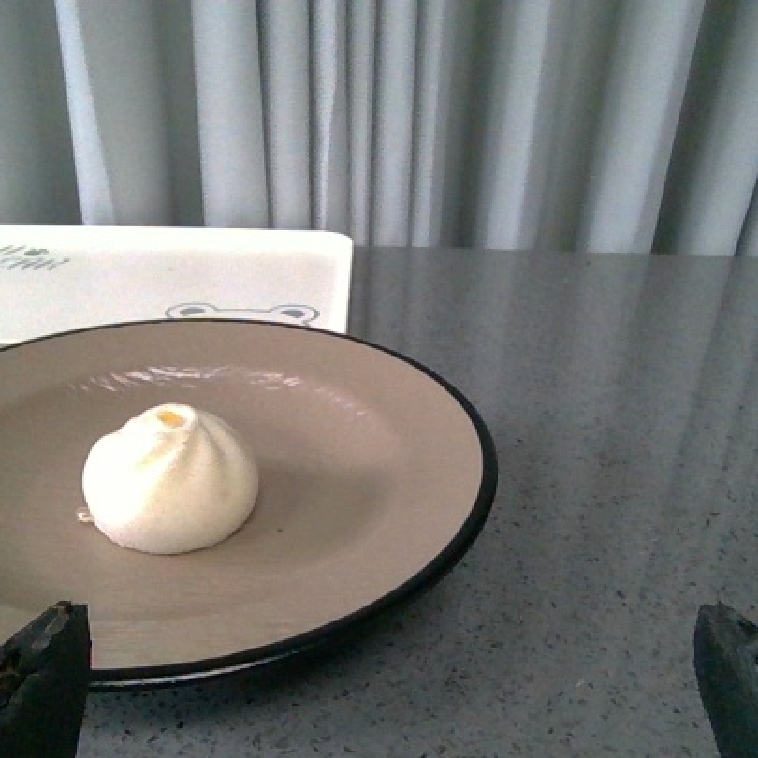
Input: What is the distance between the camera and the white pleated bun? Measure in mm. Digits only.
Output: 228
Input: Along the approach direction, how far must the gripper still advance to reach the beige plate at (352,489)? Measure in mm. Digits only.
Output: 151
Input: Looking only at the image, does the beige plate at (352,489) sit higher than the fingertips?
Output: yes
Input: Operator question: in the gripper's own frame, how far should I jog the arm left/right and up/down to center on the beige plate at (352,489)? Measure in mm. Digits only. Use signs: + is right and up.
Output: 5, -74
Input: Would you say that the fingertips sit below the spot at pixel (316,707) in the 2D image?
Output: no
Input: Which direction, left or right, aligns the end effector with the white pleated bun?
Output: left
